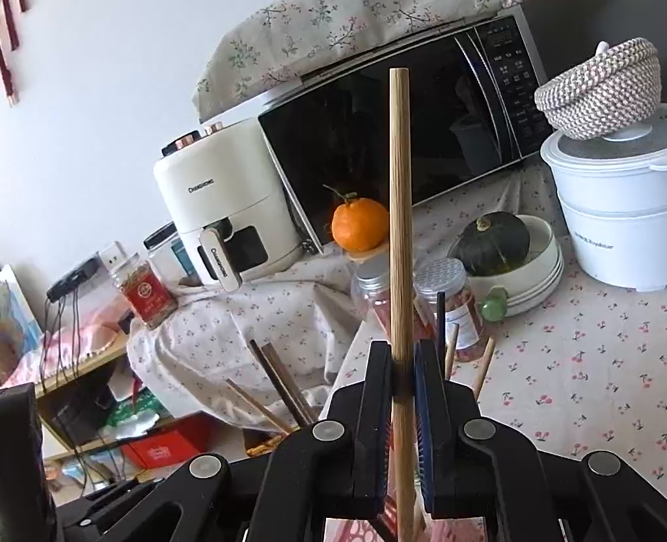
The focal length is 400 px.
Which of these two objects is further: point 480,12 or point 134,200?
point 134,200

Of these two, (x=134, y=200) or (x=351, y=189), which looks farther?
(x=134, y=200)

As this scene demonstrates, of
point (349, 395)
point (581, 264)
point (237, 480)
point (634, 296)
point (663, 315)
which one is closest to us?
point (237, 480)

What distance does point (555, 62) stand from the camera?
71.4 centimetres

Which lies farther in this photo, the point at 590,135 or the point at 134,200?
the point at 134,200

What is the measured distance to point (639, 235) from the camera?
1.115ft

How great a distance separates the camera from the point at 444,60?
0.535 metres

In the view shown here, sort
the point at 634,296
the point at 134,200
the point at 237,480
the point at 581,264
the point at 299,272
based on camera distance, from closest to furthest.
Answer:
1. the point at 237,480
2. the point at 634,296
3. the point at 581,264
4. the point at 299,272
5. the point at 134,200

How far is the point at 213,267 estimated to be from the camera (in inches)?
26.79

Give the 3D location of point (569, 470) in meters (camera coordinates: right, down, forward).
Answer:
(0.046, 0.042, 0.065)

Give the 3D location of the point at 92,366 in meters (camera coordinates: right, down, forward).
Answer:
(-0.602, 0.236, 0.842)

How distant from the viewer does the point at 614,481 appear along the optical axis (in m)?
0.054

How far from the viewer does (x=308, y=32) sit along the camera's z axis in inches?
19.98

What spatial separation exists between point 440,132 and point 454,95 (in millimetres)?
63

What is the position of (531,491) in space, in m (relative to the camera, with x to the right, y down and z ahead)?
(0.033, 0.041, 0.058)

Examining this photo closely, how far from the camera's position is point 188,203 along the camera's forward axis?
27.37 inches

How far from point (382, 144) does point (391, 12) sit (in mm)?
209

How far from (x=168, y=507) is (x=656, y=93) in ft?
1.696

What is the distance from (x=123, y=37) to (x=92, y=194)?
42.5 cm

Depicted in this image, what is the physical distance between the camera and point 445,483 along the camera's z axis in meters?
0.067

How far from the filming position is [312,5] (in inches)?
19.38

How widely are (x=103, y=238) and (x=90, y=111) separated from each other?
0.353 meters

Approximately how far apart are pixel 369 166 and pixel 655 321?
0.464 metres
